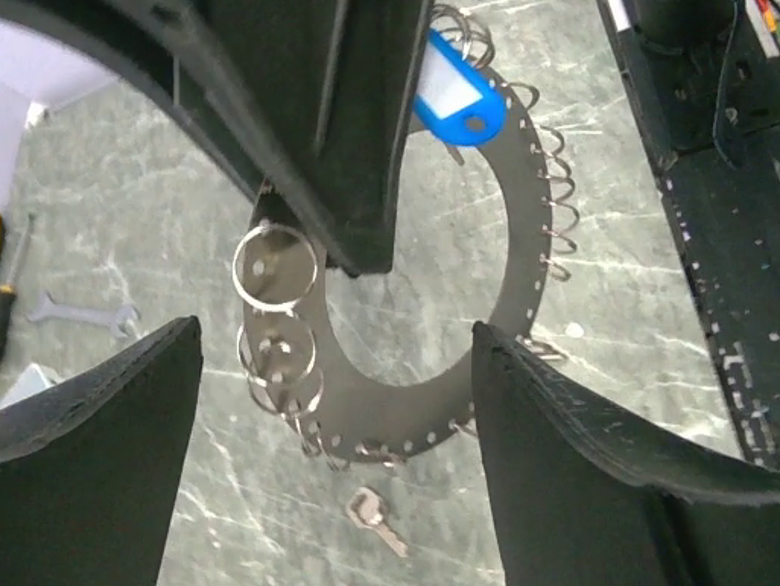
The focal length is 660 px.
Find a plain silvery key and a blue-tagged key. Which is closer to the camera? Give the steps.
Plain silvery key: at (365, 509), depth ~ 44.6 cm
Blue-tagged key: at (459, 102), depth ~ 17.4 cm
Comparison: 17.4 < 44.6
Answer: blue-tagged key
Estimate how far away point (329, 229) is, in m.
0.17
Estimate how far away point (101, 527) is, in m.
0.09
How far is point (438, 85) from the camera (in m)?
0.17
